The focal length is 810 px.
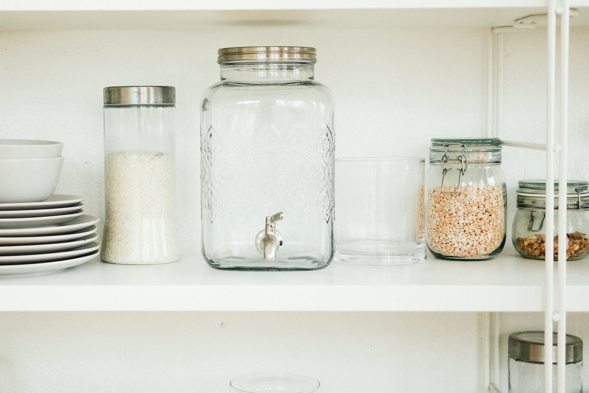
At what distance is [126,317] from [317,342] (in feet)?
1.14

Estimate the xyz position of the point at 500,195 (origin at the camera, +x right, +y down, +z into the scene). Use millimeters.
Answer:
(331, -3, 1366)

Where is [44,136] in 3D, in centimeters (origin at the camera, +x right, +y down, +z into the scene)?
(-45, -11, 142)

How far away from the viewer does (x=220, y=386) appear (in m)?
1.48

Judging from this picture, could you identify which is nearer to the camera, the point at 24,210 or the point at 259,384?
the point at 24,210

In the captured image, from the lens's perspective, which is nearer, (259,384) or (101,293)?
(101,293)

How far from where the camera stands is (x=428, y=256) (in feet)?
4.67

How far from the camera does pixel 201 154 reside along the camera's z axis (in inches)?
51.7

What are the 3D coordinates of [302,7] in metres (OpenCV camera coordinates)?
(0.01, -0.26, 1.11)

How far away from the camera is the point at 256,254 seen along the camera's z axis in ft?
4.20

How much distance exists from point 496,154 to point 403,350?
0.40m

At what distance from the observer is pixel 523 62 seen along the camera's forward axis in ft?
4.86

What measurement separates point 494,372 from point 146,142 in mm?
741

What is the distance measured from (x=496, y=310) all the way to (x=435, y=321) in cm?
37

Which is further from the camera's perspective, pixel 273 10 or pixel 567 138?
pixel 567 138

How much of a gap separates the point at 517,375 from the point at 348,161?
455 millimetres

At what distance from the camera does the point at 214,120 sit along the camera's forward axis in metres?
1.29

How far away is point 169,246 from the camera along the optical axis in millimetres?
1305

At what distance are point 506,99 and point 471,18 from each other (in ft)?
0.81

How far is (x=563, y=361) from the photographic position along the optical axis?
3.75 ft

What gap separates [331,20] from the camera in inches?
50.9
